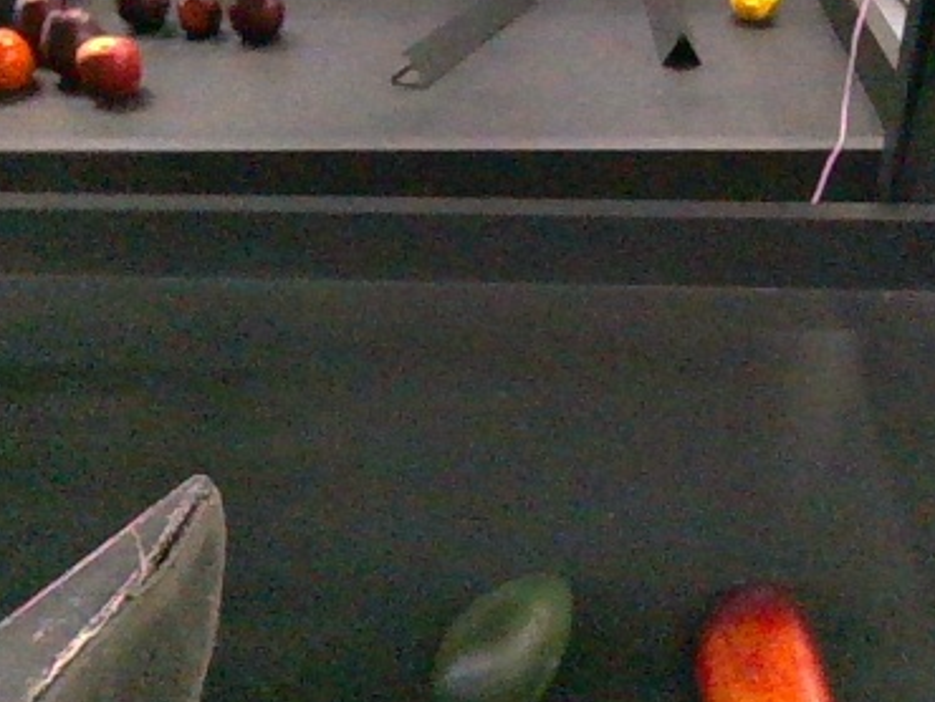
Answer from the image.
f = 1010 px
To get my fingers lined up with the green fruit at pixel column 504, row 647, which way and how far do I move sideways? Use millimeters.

left 34 millimeters

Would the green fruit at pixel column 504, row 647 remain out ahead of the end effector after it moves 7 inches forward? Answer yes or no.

yes

